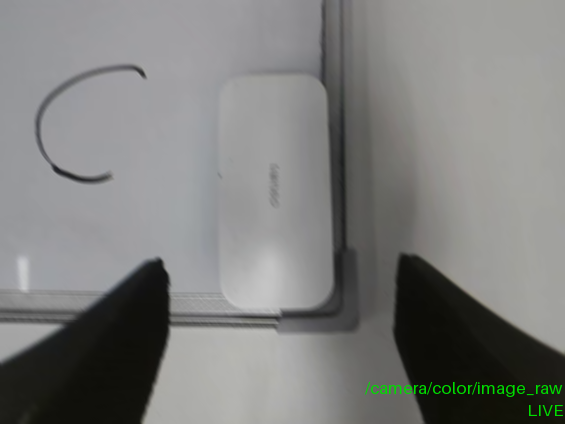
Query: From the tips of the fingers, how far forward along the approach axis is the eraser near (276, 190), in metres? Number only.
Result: 0.114
